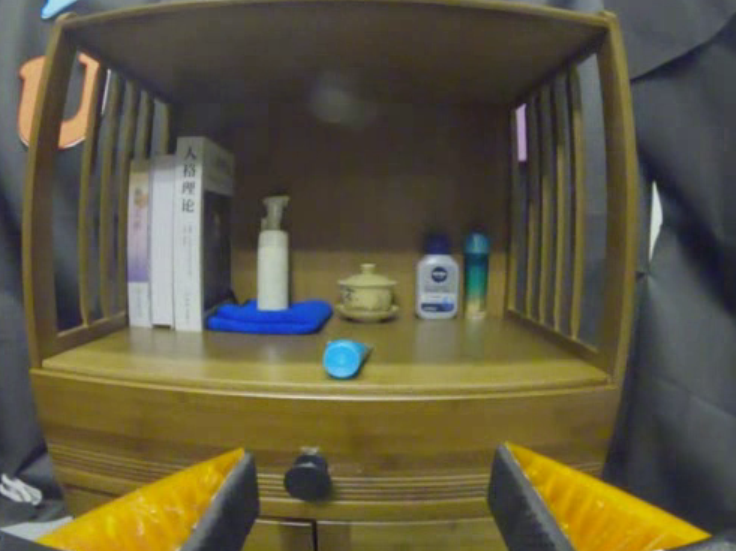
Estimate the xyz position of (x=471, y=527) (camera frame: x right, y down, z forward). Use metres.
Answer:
(0.098, 0.280, 0.397)

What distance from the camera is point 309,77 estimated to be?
1.952 ft

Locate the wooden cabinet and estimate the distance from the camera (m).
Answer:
(66, 422), 0.377 m

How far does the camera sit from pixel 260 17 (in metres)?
0.406

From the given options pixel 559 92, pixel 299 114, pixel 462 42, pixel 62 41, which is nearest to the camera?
pixel 62 41

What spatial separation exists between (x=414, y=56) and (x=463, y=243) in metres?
0.338

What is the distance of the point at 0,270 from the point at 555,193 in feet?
4.210

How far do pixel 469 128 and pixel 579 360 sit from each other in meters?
0.461

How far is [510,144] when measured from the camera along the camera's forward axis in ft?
2.365

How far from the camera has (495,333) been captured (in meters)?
0.614

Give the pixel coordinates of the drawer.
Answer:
[323, 454]

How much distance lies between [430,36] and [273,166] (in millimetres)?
356

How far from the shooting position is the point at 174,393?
0.378 m

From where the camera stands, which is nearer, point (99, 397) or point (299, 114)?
point (99, 397)

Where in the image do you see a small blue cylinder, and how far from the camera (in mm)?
[342,357], 410 mm

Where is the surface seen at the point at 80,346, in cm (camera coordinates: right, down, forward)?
(-31.4, 9.0, 45.5)

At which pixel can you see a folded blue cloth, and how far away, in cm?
(270, 318), 59.9 cm

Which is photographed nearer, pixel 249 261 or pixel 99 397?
pixel 99 397

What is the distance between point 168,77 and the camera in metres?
0.557

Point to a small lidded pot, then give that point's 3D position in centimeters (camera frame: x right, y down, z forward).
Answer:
(366, 291), at (-0.2, 2.5, 66.8)

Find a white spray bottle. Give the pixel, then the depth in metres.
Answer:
(272,252), 0.682 metres

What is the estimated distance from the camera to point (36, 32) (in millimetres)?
936

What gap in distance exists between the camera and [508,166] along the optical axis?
0.724m
